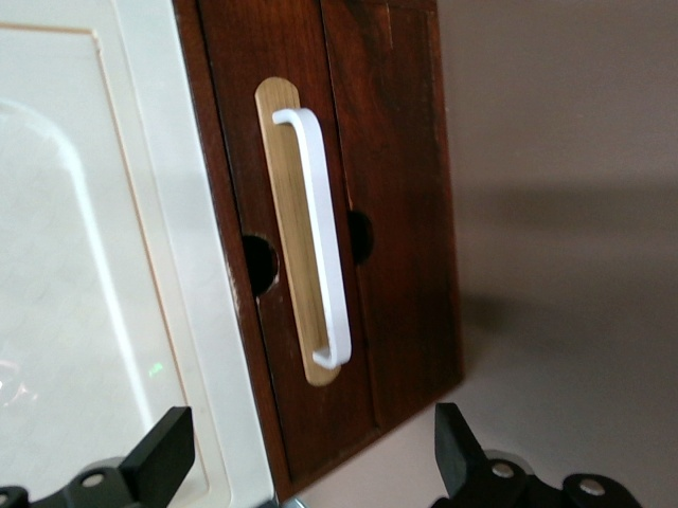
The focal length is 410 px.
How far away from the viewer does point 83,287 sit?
0.21m

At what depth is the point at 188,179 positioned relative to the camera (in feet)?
0.74

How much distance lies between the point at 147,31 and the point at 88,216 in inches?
3.85

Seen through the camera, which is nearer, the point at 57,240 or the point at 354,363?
the point at 57,240

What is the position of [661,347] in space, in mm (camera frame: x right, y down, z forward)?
(191, 53, 244)

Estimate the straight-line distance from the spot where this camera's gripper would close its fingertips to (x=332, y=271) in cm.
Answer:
10.2

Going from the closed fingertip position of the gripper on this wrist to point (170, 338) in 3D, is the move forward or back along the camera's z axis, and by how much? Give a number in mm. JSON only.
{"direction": "forward", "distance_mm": 73}

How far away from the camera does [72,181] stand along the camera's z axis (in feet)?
0.65

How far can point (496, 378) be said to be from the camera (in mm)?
356

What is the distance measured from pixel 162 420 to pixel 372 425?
0.23 metres

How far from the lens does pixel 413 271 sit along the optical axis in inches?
13.14

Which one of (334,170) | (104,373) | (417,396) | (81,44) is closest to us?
(81,44)

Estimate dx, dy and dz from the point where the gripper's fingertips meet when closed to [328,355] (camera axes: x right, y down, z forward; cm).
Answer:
(0.3, 1.4, 12.2)

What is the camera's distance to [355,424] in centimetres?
32.4

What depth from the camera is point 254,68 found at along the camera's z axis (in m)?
0.24

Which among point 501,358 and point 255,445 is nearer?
point 255,445

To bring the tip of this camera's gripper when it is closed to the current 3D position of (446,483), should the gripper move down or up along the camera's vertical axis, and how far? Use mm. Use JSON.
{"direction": "down", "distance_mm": 20}

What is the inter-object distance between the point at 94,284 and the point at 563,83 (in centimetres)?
29.4

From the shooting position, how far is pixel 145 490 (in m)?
0.11

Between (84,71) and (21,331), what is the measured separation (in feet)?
0.43

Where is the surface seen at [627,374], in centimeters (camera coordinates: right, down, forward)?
(18.5, 7.4, 26.4)

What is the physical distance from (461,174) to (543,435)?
8.73 inches

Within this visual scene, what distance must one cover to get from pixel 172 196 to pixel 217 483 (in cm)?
18.6

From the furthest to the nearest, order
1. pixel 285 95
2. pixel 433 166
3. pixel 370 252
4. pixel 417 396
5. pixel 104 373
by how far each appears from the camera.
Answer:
pixel 417 396, pixel 433 166, pixel 370 252, pixel 285 95, pixel 104 373

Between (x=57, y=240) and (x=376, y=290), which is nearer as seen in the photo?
(x=57, y=240)

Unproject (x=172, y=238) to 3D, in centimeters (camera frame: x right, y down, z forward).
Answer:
(-9.4, -1.2, 22.7)

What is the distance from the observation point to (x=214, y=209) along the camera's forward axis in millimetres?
236
